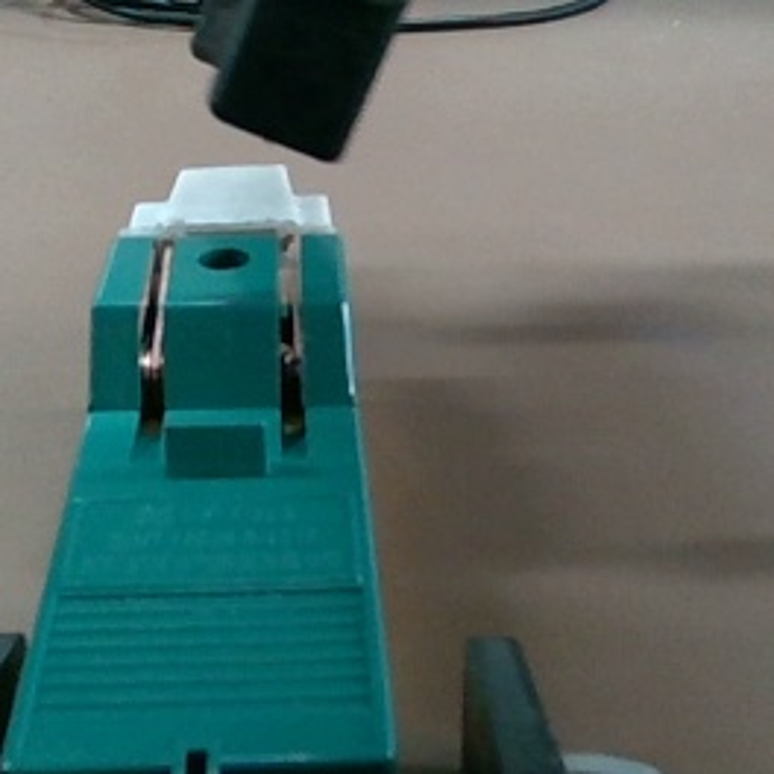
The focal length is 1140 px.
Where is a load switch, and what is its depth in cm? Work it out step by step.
Location: (215, 602)
Edge pixels: (48, 572), (374, 539)
Size in the image = √((374 − 48)² + (572 − 539)²) = 328 px
Actual size ≈ 4.3 cm
Distance from the camera = focal length × actual size ÷ size in the image = 1140 × 4.3 ÷ 328 = 14.9 cm
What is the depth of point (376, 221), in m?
0.332
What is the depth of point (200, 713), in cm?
12.8
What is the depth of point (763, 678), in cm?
17.3
